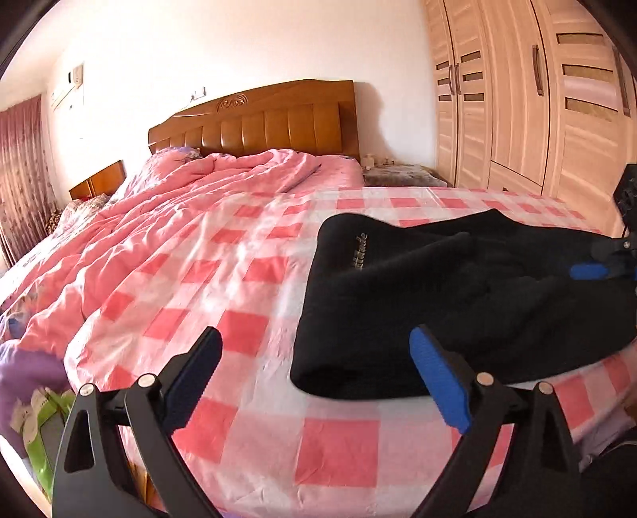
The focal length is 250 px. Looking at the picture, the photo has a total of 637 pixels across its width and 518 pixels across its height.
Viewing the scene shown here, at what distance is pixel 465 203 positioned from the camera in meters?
0.462

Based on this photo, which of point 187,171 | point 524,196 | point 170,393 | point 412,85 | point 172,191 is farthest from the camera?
point 412,85

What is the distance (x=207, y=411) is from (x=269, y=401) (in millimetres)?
57

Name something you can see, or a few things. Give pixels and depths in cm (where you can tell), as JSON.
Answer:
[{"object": "wooden headboard", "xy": [270, 123], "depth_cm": 148.0}, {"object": "rumpled pink quilt", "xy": [167, 207]}, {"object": "pink checked bed sheet", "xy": [223, 287], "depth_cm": 31.1}]

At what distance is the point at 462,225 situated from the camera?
340 millimetres

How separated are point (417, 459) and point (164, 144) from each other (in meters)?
2.316

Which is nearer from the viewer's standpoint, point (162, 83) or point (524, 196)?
point (524, 196)

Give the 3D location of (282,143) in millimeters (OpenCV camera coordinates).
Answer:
(-242, -823, 1527)

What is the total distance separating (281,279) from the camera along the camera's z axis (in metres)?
0.313

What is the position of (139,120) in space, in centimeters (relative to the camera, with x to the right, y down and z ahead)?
(-167.8, -134.7, 156.3)

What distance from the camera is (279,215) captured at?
0.495m

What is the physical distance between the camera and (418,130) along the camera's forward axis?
153.0cm

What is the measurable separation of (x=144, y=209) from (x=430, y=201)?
1.029m

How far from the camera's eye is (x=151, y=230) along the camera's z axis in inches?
21.14

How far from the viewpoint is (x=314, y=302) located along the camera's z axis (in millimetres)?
199

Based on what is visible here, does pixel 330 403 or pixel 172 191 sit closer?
pixel 330 403

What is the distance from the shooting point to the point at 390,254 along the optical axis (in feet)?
0.827

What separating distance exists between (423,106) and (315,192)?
1513 millimetres
